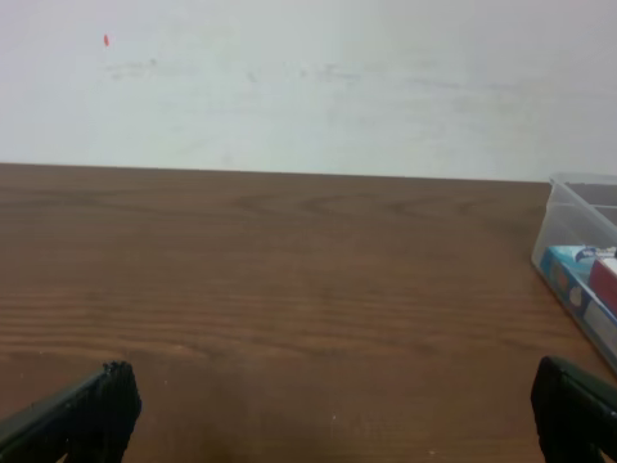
Looking at this photo, would you say the spot at pixel (381, 386) is nearer to the camera than the spot at pixel (100, 211)?
yes
Of the two, the spot at pixel (196, 331) and the pale wall at (323, 77), which one is farther back? Answer in a sentence.
That would be the pale wall at (323, 77).
What is the depth value of the spot at pixel (61, 216)? Answer in a sentence.
I'd say 48.5 centimeters.
What's the camera depth reading for the spot at pixel (161, 28)? Answer in a sentence.
Its depth is about 51.5 centimeters.
